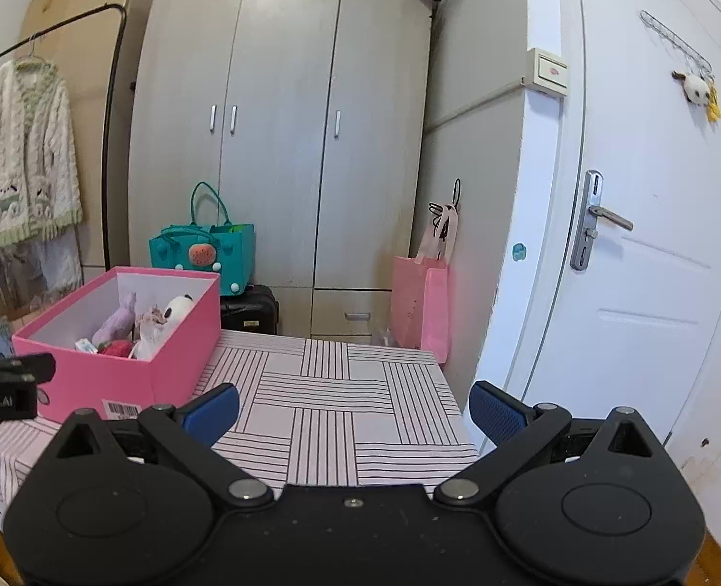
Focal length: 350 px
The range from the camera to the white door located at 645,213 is 0.660 metres.
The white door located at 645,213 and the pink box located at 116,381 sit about 1.051 metres from each other.
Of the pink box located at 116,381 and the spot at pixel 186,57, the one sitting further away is the spot at pixel 186,57.
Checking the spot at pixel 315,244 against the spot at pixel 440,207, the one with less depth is the spot at pixel 440,207.
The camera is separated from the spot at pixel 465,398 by 0.814 metres.
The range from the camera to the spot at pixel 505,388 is 0.789 metres.
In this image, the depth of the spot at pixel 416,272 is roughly 1.071 metres.
